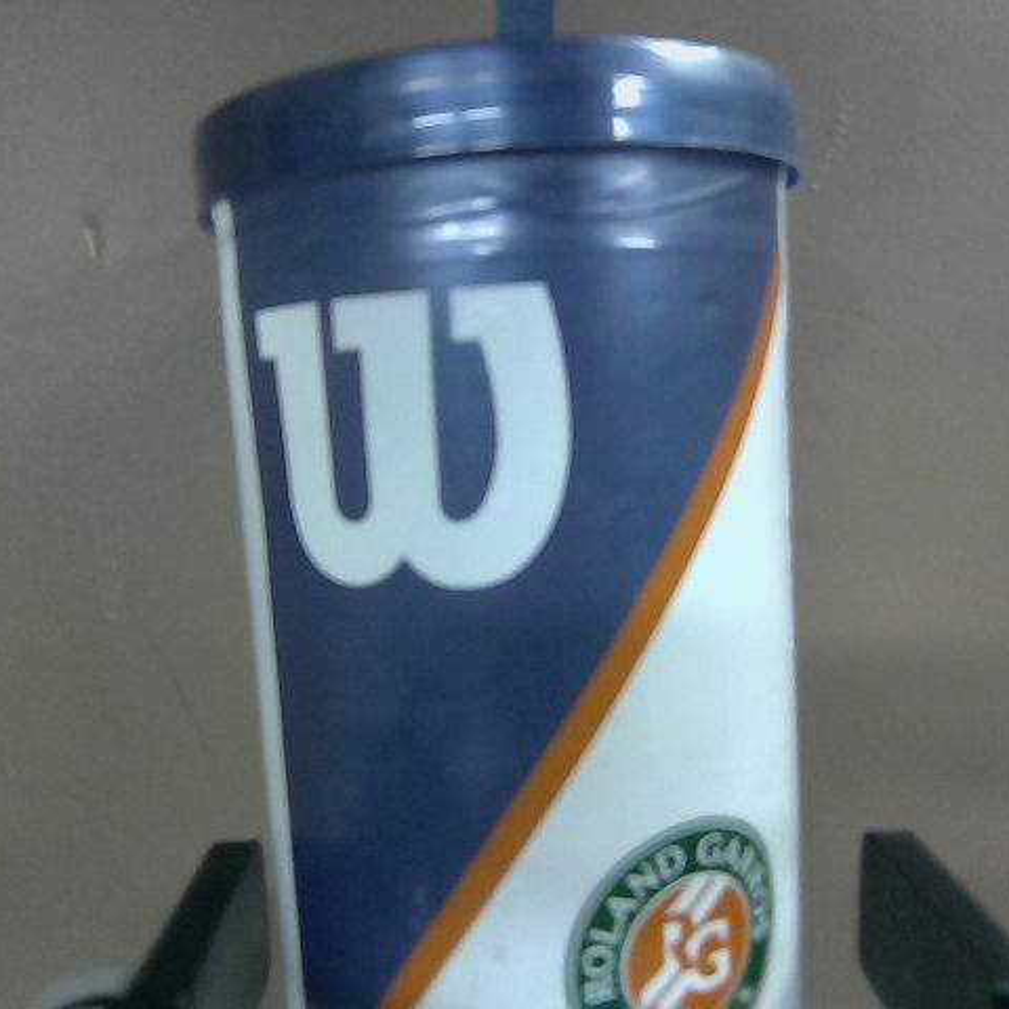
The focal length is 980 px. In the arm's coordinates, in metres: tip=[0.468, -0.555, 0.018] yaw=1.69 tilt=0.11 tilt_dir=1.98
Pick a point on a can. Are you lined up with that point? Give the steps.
Can: pixel (505, 282)
Where the gripper would land: (534, 804)
Gap right in the image ≈ -0.012 m
Gap up in the image ≈ 0.085 m
Image right, in the arm's axes = (cos(yaw), sin(yaw)) = (cos(1.69), sin(1.69)) = (-0.119, 0.993)
Image up, in the arm's axes = (-sin(yaw), cos(yaw)) = (-0.993, -0.119)
Move = gap right × image right + gap up × image up = -0.012 × (-0.119, 0.993) + 0.085 × (-0.993, -0.119) = (-0.083, -0.022) m
Target = tip + move = (0.468, -0.555) + (-0.083, -0.022) = (0.385, -0.577) m
Length of the move = √((-0.083)² + (-0.022)²) = 0.086 m
Lined up (within 0.02 m)? 0.086 ≥ 0.02, so no
